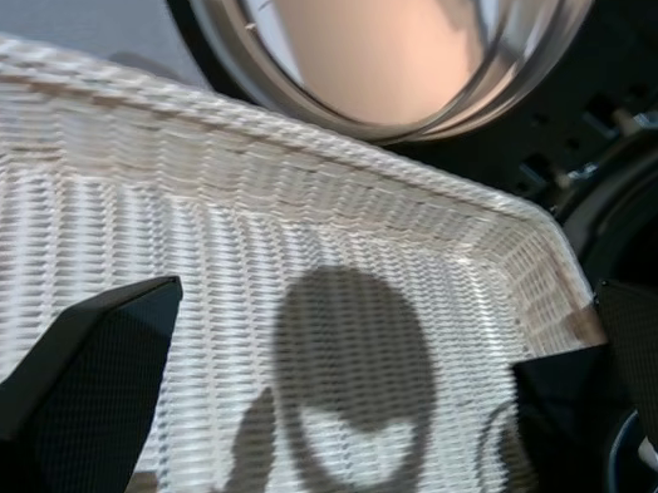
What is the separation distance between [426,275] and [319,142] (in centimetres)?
15.0

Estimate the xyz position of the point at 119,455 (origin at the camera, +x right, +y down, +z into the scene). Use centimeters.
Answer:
(-3.5, 3.5, 8.1)

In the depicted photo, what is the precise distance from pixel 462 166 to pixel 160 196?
0.251m

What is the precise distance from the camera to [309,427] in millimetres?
276

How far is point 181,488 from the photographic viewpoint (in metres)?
0.226

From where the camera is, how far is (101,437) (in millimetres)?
77

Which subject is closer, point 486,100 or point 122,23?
point 486,100

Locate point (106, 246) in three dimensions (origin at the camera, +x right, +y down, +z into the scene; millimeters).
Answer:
(-113, 0, 251)

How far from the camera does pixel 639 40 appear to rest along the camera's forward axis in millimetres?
301

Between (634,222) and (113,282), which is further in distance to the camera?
(634,222)

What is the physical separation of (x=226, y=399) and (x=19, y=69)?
179 mm

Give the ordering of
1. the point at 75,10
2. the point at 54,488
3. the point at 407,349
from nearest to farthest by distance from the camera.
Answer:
the point at 54,488 < the point at 407,349 < the point at 75,10

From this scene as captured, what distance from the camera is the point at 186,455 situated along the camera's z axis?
0.234m

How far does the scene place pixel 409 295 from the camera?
14.45 inches

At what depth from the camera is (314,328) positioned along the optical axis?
30.7 centimetres

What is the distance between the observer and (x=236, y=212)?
0.307m

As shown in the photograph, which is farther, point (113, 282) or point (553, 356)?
point (553, 356)

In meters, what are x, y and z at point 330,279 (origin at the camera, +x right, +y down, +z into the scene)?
(0.001, 0.022, 0.330)

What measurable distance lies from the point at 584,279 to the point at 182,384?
340 millimetres

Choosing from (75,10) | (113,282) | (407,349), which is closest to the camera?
(113,282)

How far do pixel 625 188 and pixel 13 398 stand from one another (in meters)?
0.427

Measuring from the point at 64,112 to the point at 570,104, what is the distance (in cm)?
32.0

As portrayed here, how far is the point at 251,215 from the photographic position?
1.027 feet
